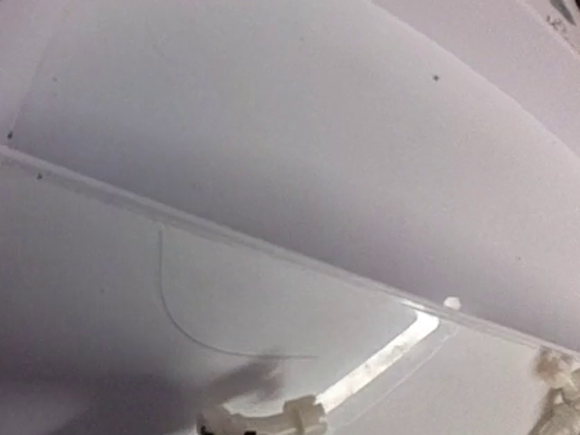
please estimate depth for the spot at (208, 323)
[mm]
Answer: 108
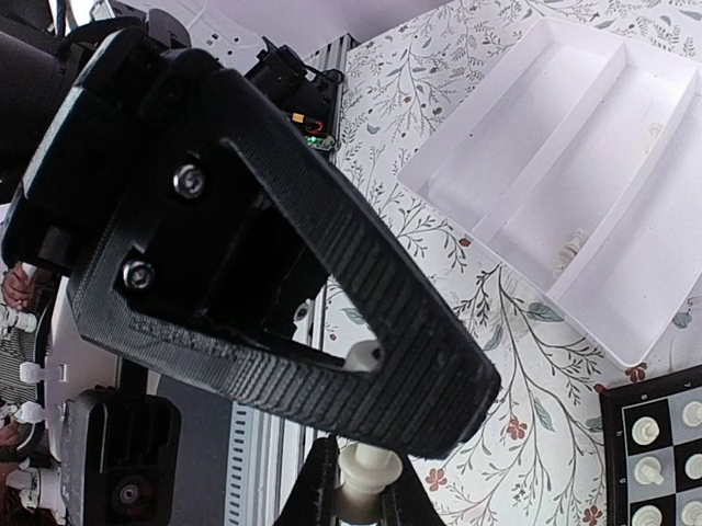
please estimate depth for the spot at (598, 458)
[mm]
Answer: 190
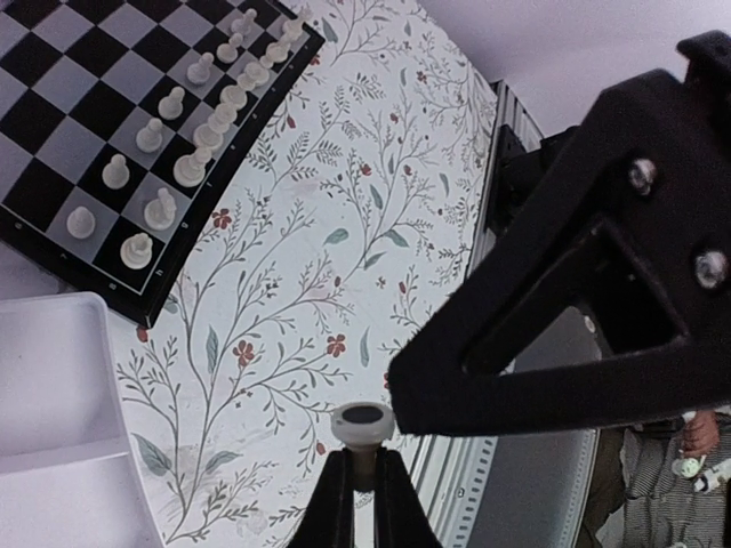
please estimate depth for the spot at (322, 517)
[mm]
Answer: 63
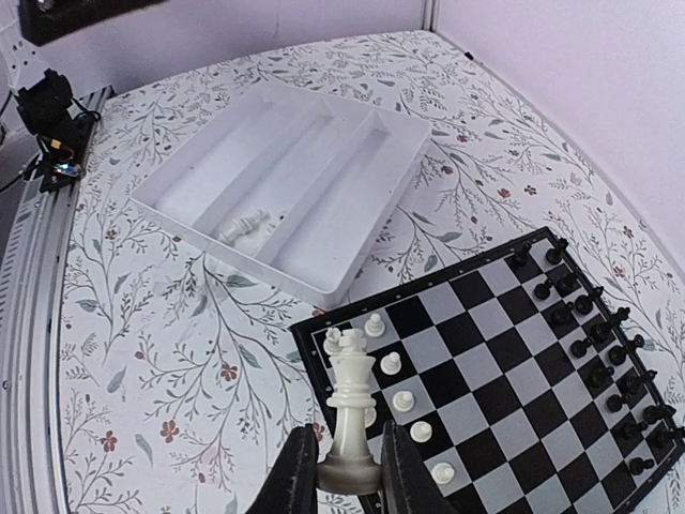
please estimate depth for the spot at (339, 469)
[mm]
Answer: 73
